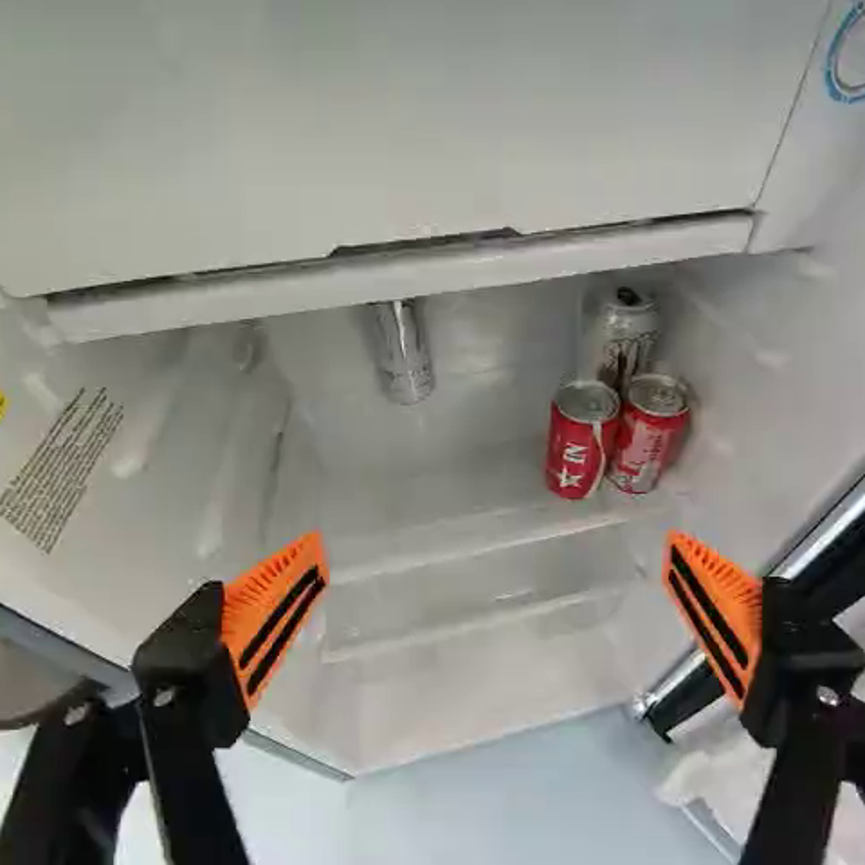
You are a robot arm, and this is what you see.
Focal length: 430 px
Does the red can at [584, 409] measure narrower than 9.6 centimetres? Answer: yes
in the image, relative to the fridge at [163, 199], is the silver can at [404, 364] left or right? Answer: right
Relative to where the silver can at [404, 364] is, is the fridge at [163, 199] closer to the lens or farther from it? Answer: closer
